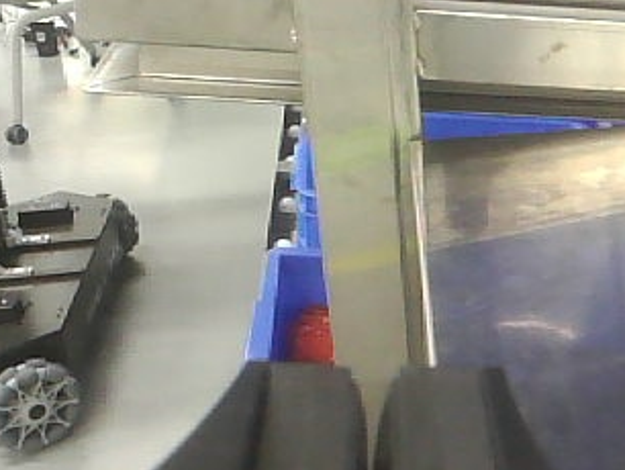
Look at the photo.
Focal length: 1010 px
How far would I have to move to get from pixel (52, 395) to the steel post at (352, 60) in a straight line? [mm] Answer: About 1161 millimeters
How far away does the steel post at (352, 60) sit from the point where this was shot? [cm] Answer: About 54.4 centimeters
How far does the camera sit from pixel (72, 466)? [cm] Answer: About 155.0 centimeters
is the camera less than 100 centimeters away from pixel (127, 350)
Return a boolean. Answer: False
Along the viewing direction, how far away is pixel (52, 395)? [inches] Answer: About 61.9 inches
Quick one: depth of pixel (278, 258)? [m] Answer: About 0.899 meters
